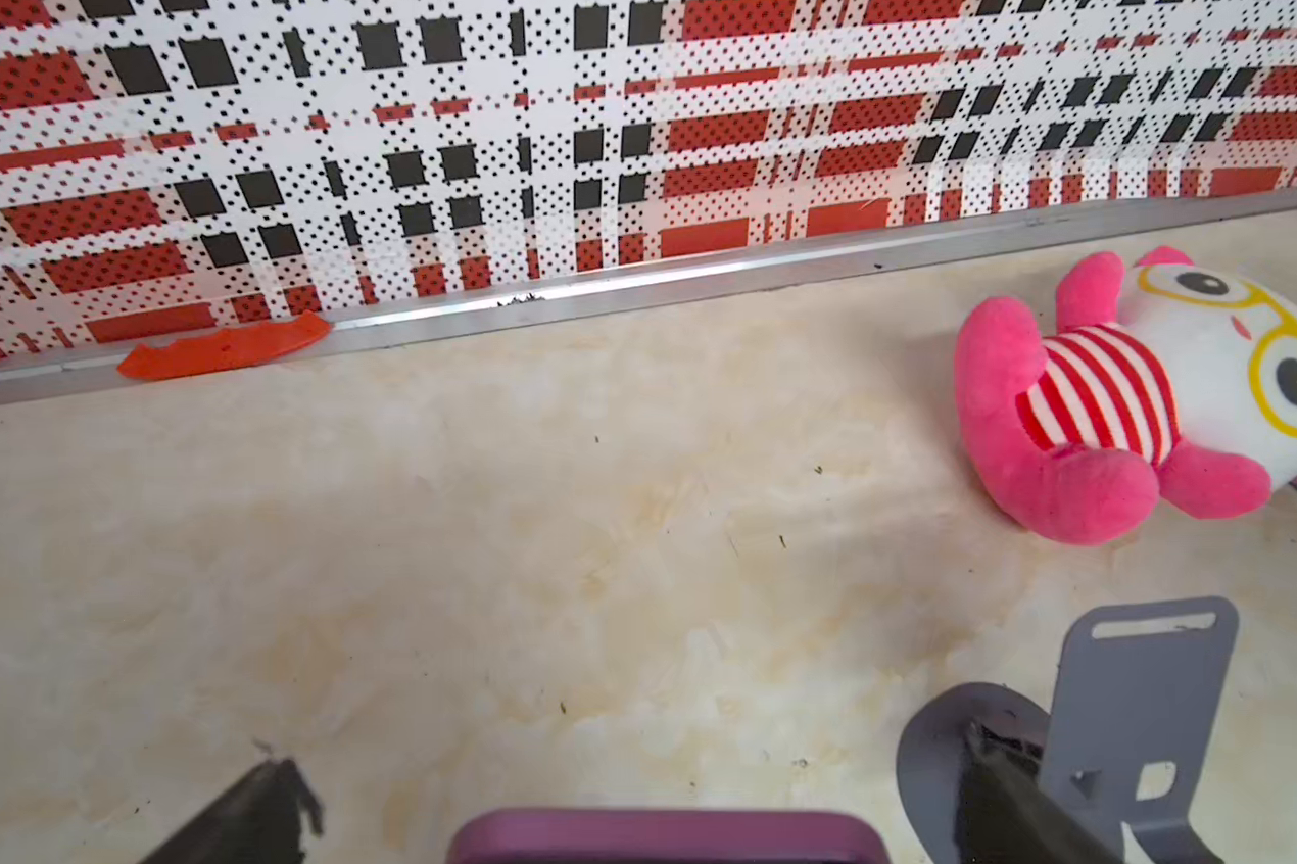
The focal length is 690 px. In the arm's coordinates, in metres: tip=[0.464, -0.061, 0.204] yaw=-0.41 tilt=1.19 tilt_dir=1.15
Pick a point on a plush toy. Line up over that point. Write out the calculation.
Plush toy: at (1175, 392)
Spot straight below the gripper: (619, 831)
Offset right in the picture ≈ 0.265 m
Offset up in the picture ≈ 0.195 m
Picture right, in the arm's axes = (cos(yaw), sin(yaw)) = (cos(-0.41), sin(-0.41)) = (0.917, -0.399)
Picture up, in the arm's axes = (-sin(yaw), cos(yaw)) = (0.399, 0.917)
Move = offset right × picture right + offset up × picture up = 0.265 × (0.917, -0.399) + 0.195 × (0.399, 0.917) = (0.321, 0.073) m
Goal = tip + move = (0.464, -0.061) + (0.321, 0.073) = (0.785, 0.012) m
Length of the move = √(0.321² + 0.073²) = 0.329 m
Lined up already (within 0.02 m)? 0.329 ≥ 0.02, so no
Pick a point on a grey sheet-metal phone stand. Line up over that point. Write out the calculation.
Grey sheet-metal phone stand: at (1120, 732)
Spot straight below the gripper: (619, 831)
Offset right in the picture ≈ 0.157 m
Offset up in the picture ≈ 0.045 m
Picture right, in the arm's axes = (cos(yaw), sin(yaw)) = (cos(-0.41), sin(-0.41)) = (0.917, -0.399)
Picture up, in the arm's axes = (-sin(yaw), cos(yaw)) = (0.399, 0.917)
Move = offset right × picture right + offset up × picture up = 0.157 × (0.917, -0.399) + 0.045 × (0.399, 0.917) = (0.162, -0.021) m
Goal = tip + move = (0.464, -0.061) + (0.162, -0.021) = (0.626, -0.082) m
Length of the move = √(0.162² + (-0.021)²) = 0.163 m
Lined up already (within 0.02 m)? 0.163 ≥ 0.02, so no
